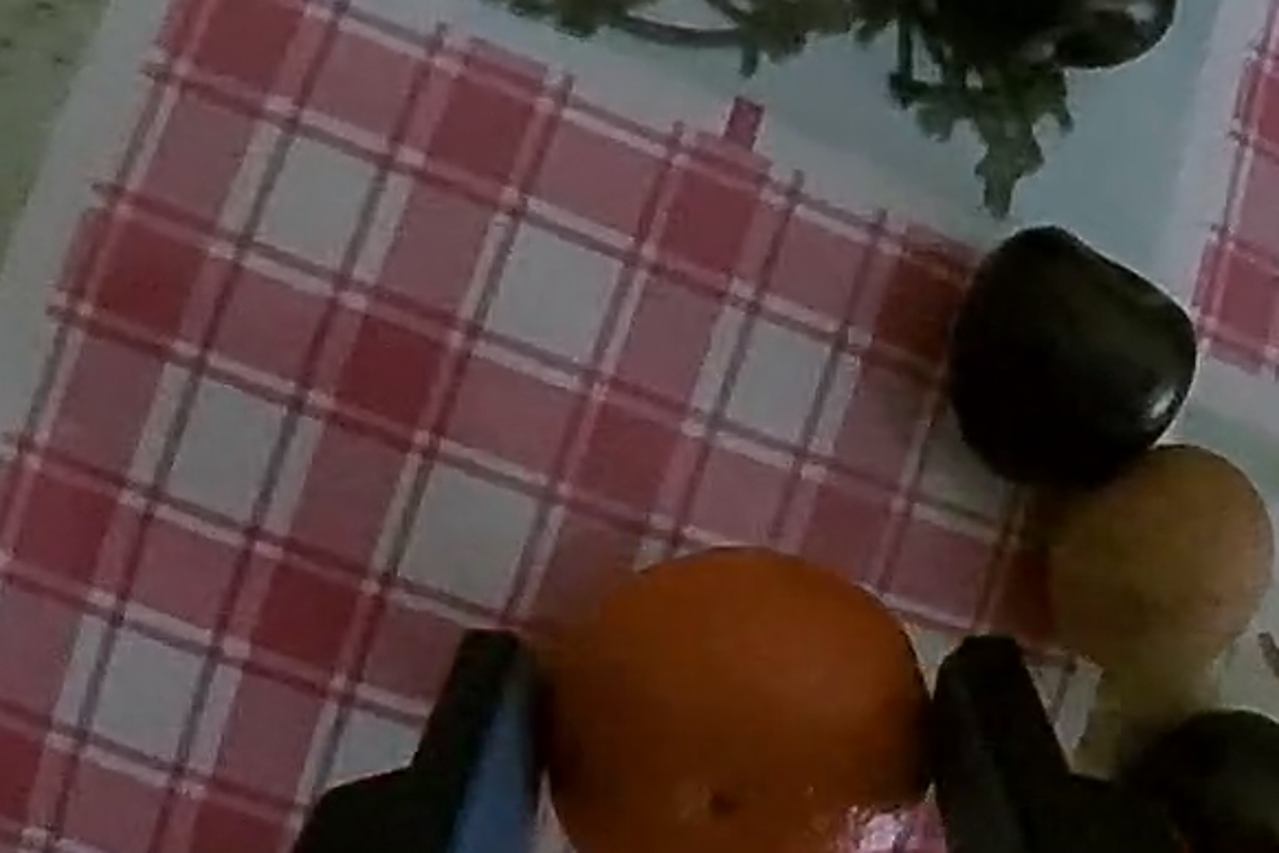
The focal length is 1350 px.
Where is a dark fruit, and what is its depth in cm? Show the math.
Position in the image: (1075, 355)
Opposite edges: (995, 475), (1122, 264)
Apparent size = √((1122 - 995)² + (475 - 264)²) = 246 px
Physical size ≈ 2.6 cm
Depth = focal length · physical size / apparent size = 1350 · 2.6 / 246 = 14.3 cm
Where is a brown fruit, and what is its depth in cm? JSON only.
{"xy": [1163, 570], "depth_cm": 13.4}
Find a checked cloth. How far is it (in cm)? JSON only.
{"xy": [350, 350], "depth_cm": 13.1}
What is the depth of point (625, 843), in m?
0.109
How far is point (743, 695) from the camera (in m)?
0.107
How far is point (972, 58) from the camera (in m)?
0.154
